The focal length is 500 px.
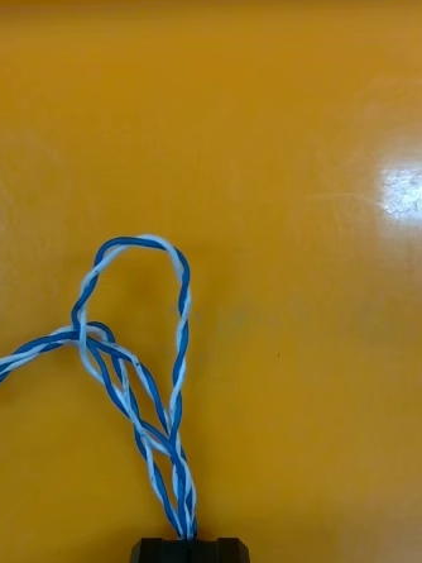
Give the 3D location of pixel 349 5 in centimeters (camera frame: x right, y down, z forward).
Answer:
(2.7, -5.4, 10.3)

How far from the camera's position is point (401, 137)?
0.103 meters

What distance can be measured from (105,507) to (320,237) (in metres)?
0.071

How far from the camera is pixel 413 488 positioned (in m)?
0.105

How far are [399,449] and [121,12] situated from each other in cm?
10.5

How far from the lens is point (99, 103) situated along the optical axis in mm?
98

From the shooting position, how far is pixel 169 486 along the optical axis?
3.95 inches

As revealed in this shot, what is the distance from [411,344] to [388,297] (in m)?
0.011

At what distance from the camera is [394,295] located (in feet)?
0.340

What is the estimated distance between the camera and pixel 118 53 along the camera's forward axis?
0.099m

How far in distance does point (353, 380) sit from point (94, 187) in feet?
0.214

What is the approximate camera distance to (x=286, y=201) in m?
0.101

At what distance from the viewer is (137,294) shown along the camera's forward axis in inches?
3.94

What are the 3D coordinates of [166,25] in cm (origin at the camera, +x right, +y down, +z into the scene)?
(-0.9, -5.0, 9.9)
